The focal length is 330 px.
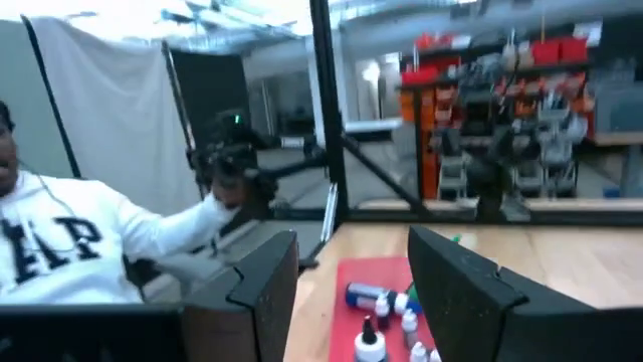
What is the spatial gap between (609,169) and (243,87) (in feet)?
9.816

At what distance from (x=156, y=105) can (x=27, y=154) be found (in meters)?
0.877

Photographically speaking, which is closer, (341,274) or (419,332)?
(419,332)

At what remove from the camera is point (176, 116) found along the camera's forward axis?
7.978 feet

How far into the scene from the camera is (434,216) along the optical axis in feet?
2.543

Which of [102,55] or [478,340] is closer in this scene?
[478,340]

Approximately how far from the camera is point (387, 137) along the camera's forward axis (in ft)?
9.389

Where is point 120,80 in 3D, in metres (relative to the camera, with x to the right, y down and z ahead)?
(-1.264, -0.634, 2.022)

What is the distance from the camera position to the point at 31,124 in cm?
155.6

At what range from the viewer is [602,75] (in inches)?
109.51

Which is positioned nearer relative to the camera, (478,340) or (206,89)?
(478,340)

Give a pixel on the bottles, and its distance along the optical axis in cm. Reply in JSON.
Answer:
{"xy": [387, 317], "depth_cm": 45.7}

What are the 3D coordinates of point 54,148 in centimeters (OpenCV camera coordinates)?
(-136.2, -17.4, 164.3)

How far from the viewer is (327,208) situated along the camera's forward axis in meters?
0.809

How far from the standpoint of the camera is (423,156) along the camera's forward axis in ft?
8.484

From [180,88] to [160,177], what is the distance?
0.722 meters

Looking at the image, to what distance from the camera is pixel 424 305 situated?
0.094 metres

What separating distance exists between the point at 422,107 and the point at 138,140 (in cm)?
201.5
